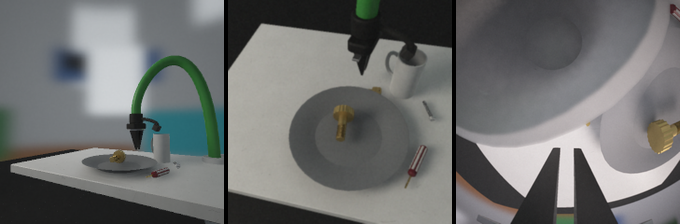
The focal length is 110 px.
The plate at (643, 110) and the mug at (548, 43): distance? 145 mm
depth of the bolt at (662, 135) 107 mm
Answer this for the image: the mug at (548, 43) closer to the camera than the spot at (616, 129)? True or false? true
Out of the spot at (564, 188) and the spot at (654, 93), which is closer in? the spot at (654, 93)
Looking at this photo, would you say the spot at (557, 29) is nearer to the camera than the spot at (632, 129)? True or false? true
Estimate the distance from the camera to the plate at (643, 110). 132 mm
What distance separates the spot at (517, 166) from the camera? 195 mm
From where this photo was taken, how far away is the spot at (620, 140)? 145 mm
